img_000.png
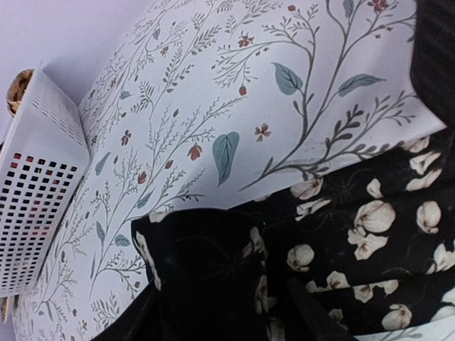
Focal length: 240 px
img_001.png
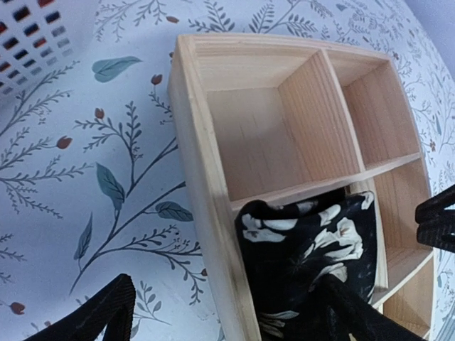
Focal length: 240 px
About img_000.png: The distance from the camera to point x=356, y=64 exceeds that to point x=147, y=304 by 45 mm.
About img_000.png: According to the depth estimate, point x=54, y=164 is 206 mm from the camera.
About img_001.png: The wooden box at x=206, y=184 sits 89 mm from the camera.
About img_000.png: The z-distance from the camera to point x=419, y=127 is 88 mm.
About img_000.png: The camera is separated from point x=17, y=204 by 188 mm.
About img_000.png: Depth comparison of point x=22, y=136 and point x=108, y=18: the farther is point x=108, y=18.
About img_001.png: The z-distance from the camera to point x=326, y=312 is 82 mm.
